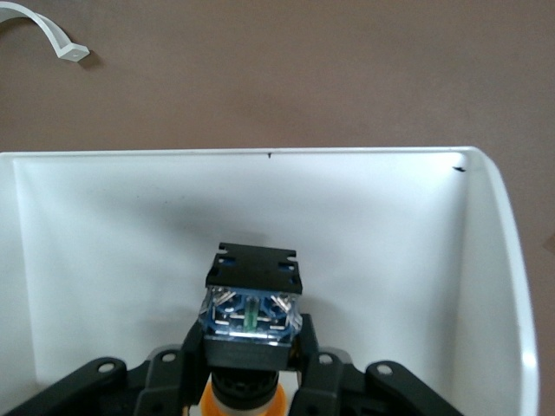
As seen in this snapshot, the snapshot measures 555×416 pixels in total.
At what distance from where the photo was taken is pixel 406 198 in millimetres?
166

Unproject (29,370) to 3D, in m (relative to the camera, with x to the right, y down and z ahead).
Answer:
(-0.160, 0.103, 0.212)

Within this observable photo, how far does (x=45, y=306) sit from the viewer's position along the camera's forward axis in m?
0.21

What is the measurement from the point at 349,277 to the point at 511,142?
272mm

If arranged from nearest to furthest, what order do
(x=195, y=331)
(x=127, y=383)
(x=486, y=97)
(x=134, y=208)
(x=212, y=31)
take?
(x=127, y=383) → (x=195, y=331) → (x=134, y=208) → (x=486, y=97) → (x=212, y=31)

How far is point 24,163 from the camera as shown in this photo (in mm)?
198

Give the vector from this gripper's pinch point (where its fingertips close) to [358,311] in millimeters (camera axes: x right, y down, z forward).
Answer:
(57, 0, 31)

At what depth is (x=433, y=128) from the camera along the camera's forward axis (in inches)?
13.86

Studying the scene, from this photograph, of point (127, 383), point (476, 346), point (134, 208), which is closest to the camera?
point (127, 383)

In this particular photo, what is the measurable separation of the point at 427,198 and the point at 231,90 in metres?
0.28

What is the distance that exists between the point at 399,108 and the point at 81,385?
1.160ft

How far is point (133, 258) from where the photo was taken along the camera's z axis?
0.21m

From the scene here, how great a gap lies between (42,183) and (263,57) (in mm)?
259

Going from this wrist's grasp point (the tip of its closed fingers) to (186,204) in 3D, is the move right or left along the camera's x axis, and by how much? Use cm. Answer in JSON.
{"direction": "left", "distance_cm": 4.3}

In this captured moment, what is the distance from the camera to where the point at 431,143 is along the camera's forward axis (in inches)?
13.95

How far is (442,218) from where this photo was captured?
167mm

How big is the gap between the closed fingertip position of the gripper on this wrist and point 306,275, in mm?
45

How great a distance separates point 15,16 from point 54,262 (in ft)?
1.23

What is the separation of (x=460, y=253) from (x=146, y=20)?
0.41 m

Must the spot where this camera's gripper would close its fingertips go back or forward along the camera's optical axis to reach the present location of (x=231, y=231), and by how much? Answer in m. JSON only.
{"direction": "forward", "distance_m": 0.029}

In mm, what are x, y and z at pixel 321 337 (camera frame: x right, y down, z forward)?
(25, 78, 203)

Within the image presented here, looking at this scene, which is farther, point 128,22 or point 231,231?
point 128,22

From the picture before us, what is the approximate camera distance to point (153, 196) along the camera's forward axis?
0.19 m

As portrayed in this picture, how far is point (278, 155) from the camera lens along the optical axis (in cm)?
16.9

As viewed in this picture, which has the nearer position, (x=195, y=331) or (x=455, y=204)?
(x=195, y=331)

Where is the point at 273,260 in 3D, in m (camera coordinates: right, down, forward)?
(-0.003, 0.022, 0.148)

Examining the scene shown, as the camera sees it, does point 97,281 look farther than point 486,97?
No
